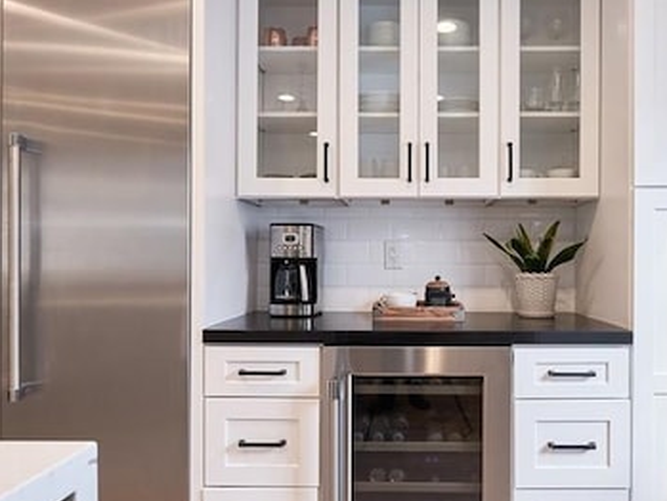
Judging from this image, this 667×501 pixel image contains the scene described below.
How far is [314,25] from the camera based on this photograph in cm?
274

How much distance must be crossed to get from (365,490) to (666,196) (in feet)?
4.76

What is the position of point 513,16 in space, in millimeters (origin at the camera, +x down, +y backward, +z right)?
(-926, -2617, 714)

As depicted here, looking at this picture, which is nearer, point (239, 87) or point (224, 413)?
point (224, 413)

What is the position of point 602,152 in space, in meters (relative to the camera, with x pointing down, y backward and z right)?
(-0.39, -2.55, 1.06)

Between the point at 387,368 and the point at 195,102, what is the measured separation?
1105 millimetres

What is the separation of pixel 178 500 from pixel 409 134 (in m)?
1.58

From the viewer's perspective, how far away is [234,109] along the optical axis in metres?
2.72

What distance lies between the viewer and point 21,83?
2391mm

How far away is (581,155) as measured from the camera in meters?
2.59

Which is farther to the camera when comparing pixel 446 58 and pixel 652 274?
pixel 446 58

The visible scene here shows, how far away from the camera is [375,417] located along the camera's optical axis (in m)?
2.32

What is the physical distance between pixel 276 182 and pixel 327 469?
114 centimetres

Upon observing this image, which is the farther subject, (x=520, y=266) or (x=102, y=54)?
(x=520, y=266)

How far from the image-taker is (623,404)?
2.19 metres

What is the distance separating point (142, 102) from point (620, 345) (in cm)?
181

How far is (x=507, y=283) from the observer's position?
2939 millimetres

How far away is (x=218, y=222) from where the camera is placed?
8.29 feet

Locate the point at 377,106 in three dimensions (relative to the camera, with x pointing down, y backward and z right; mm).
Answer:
(-579, -2715, 183)

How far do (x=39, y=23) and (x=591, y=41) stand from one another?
6.56 ft

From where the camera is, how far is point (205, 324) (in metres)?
2.36
